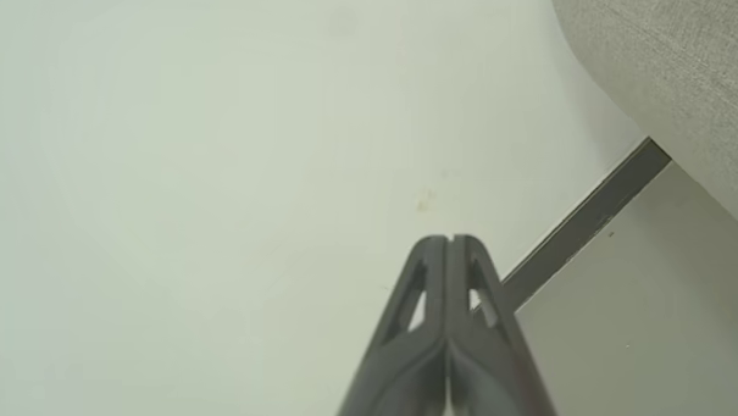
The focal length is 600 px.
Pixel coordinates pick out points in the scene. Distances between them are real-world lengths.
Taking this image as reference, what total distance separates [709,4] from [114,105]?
529 millimetres

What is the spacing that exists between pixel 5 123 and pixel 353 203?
1.094 feet

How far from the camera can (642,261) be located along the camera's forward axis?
2.119ft

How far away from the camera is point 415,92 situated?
2.011 ft

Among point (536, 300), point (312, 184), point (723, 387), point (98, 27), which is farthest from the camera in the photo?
point (536, 300)

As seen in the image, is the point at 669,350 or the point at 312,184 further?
the point at 312,184

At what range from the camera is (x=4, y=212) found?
2.201ft

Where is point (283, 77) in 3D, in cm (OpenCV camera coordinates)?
(-7.8, -12.6, 60.2)

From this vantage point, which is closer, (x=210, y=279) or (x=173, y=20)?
(x=173, y=20)

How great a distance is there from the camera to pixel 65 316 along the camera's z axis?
751mm

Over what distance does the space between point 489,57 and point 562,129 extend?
0.122 meters

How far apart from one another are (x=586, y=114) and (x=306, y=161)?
307 millimetres

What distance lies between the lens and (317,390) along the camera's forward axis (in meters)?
0.850

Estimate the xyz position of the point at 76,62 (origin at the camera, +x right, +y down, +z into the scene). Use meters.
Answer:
(-0.257, -0.130, 0.588)

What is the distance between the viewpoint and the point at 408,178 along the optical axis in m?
0.669

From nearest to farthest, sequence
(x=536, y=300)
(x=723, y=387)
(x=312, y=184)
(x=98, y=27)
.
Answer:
(x=723, y=387) < (x=98, y=27) < (x=312, y=184) < (x=536, y=300)

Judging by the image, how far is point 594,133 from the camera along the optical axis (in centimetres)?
64.8

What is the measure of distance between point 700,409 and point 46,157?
0.673 m

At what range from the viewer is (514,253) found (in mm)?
738

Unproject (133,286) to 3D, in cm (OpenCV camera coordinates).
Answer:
(-26.3, 8.9, 73.1)

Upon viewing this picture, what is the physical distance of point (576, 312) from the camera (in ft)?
2.289

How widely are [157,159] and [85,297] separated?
0.684 ft

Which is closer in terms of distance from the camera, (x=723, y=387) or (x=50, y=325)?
(x=723, y=387)
